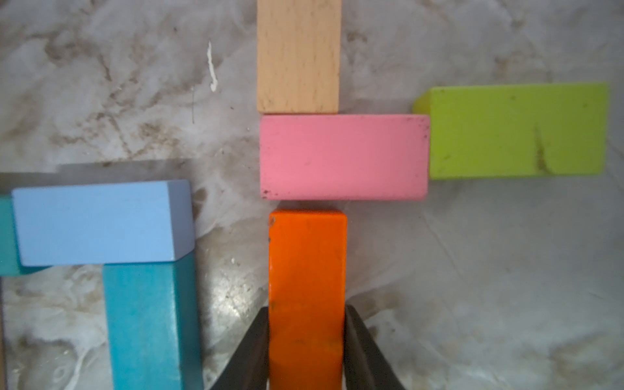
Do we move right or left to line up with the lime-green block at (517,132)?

Right!

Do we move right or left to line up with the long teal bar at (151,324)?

Left!

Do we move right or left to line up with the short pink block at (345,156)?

Right!

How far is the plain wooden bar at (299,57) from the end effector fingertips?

About 9.7 cm straight-line.

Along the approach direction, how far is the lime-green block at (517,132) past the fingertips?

1.5 cm from the fingertips.

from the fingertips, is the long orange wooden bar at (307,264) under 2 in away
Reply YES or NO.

YES

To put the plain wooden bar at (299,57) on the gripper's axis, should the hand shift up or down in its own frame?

It's up in the gripper's frame.

